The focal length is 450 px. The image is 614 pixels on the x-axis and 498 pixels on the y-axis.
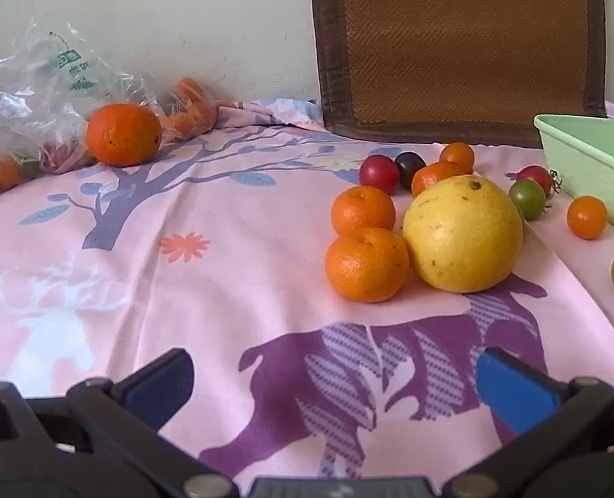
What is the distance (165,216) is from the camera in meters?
0.300

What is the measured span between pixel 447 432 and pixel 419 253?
9.1cm

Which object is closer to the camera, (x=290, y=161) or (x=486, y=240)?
(x=486, y=240)

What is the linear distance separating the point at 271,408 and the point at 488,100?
0.489 m

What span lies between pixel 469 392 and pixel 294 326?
3.31 inches

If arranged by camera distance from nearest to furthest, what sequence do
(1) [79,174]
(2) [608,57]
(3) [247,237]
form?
(3) [247,237] → (1) [79,174] → (2) [608,57]

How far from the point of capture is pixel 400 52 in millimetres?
496

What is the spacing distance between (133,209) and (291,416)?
0.214 metres

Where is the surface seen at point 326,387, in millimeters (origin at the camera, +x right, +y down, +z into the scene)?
(8, 56, 178)

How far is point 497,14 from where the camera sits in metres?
0.460

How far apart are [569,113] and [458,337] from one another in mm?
478

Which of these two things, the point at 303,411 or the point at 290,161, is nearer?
the point at 303,411

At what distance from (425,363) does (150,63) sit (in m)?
0.503

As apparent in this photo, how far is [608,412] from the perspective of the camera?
7.4 cm

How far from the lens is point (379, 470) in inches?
5.62

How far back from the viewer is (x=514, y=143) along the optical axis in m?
0.459

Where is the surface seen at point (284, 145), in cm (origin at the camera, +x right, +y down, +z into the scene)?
(-2.4, -10.5, 45.0)

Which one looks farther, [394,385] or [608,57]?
[608,57]

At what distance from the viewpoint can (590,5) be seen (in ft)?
1.434

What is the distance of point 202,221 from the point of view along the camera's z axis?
11.68 inches

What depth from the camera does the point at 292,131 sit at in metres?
0.499

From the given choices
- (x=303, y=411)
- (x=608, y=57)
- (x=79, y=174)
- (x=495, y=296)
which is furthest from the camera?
(x=608, y=57)

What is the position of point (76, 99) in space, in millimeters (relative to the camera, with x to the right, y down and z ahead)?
(-255, -162, 430)
